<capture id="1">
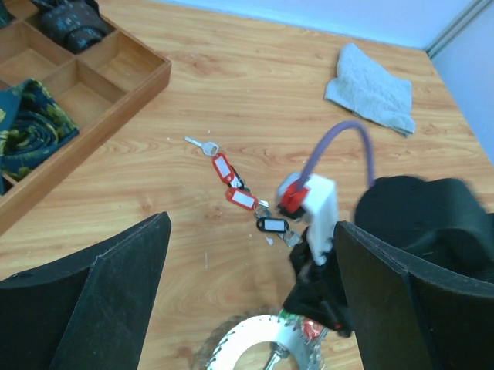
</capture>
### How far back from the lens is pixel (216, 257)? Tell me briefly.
Pixel (216, 257) lies at roughly 38.7 cm from the camera.

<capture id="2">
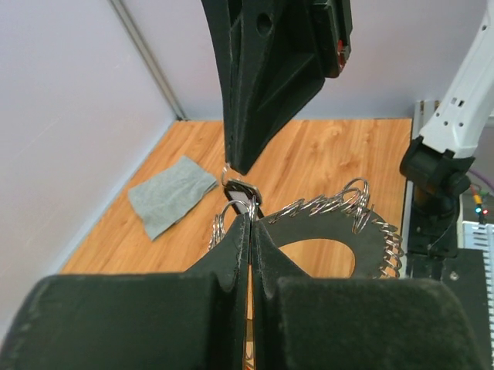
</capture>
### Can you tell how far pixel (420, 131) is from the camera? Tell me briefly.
The camera depth at pixel (420, 131) is 43.7 cm.

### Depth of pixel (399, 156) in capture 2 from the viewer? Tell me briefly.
Pixel (399, 156) in capture 2 sits 63.4 cm from the camera.

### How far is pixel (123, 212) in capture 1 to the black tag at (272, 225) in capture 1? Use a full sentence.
From pixel (123, 212) in capture 1 to the black tag at (272, 225) in capture 1 it is 20.0 cm.

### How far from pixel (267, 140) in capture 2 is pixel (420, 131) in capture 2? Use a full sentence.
The 3D distance between pixel (420, 131) in capture 2 and pixel (267, 140) in capture 2 comes to 34.9 cm.

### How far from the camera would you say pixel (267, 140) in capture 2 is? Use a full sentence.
The picture puts pixel (267, 140) in capture 2 at a depth of 18.7 cm.

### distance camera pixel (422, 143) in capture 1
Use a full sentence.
The camera is separated from pixel (422, 143) in capture 1 by 65.0 cm.

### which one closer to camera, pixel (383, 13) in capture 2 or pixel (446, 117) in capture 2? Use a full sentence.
In the depth comparison of pixel (383, 13) in capture 2 and pixel (446, 117) in capture 2, the closer one is pixel (446, 117) in capture 2.

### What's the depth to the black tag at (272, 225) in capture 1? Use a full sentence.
The distance from the camera to the black tag at (272, 225) in capture 1 comes out to 43.1 cm.

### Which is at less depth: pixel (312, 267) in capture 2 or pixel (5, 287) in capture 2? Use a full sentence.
Depth-wise, of pixel (312, 267) in capture 2 and pixel (5, 287) in capture 2, the nearer is pixel (312, 267) in capture 2.

